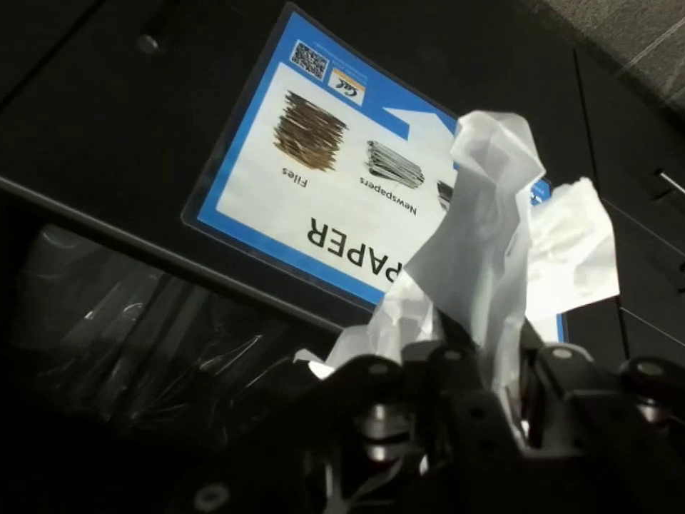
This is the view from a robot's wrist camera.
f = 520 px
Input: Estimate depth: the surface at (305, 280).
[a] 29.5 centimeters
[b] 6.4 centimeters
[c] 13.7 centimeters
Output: [a] 29.5 centimeters
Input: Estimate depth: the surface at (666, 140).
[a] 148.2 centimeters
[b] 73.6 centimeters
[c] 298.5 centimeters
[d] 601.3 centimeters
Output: [b] 73.6 centimeters
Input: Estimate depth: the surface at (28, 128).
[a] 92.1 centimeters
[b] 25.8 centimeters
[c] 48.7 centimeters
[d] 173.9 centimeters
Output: [b] 25.8 centimeters
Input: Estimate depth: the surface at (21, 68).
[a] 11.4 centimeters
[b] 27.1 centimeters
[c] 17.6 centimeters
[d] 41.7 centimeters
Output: [b] 27.1 centimeters
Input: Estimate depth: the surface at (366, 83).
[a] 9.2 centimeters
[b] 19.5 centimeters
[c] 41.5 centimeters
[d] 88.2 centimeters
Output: [c] 41.5 centimeters
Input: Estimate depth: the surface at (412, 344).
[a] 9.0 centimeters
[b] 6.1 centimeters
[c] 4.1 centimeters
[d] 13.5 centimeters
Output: [d] 13.5 centimeters
